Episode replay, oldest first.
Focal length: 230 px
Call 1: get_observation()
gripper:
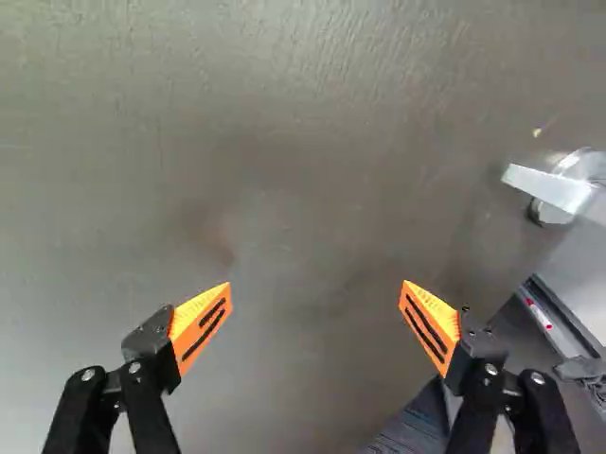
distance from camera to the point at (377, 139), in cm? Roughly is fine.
17 centimeters

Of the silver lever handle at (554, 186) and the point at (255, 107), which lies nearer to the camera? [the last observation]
The point at (255, 107)

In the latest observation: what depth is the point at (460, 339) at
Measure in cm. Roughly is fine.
12 centimeters

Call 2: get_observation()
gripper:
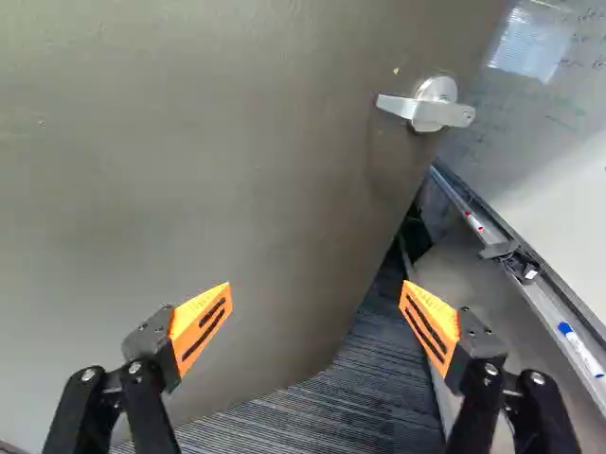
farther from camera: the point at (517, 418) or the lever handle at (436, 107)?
The lever handle at (436, 107)

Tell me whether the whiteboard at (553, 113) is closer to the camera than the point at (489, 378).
Nope

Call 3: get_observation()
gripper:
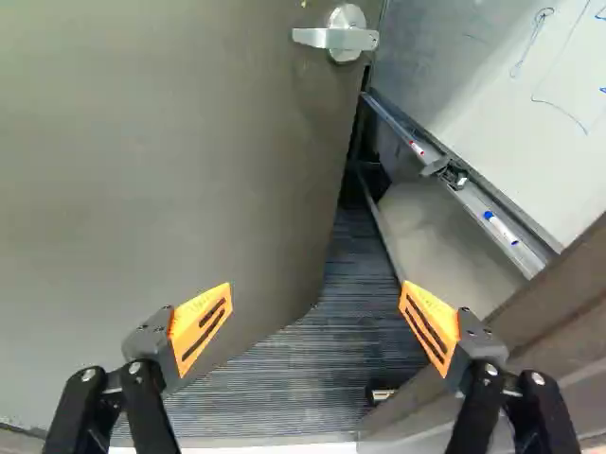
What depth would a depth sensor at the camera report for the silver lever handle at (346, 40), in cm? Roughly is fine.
34 centimeters

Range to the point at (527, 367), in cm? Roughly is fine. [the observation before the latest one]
69 centimeters

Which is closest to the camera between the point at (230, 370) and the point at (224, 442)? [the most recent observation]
The point at (224, 442)

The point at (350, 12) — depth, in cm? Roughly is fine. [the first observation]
12 centimeters

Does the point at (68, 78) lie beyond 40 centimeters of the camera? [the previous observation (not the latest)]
Nope

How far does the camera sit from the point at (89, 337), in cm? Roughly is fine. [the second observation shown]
38 centimeters

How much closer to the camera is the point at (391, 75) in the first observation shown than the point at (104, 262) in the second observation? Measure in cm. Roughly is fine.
16 centimeters

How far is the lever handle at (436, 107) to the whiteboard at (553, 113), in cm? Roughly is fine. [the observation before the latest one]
72 centimeters

